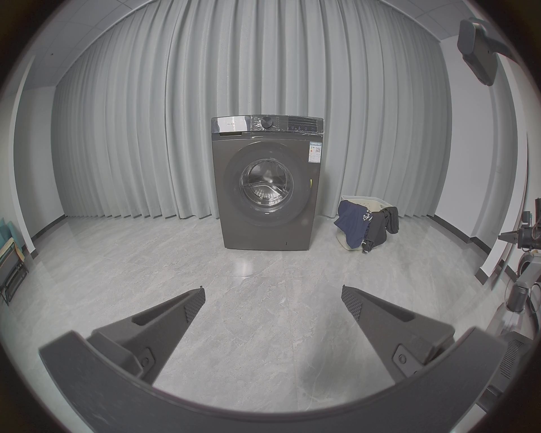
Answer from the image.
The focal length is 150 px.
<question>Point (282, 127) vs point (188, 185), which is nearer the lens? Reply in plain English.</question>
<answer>It's point (282, 127).</answer>
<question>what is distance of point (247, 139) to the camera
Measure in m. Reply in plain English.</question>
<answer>Estimated at 0.698 metres.</answer>
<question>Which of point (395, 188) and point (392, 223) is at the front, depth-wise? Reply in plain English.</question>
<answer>Point (392, 223) is nearer.</answer>
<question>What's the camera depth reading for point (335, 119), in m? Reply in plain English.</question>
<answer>1.118 metres or so.</answer>
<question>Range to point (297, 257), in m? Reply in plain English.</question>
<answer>0.961 metres from the camera.</answer>
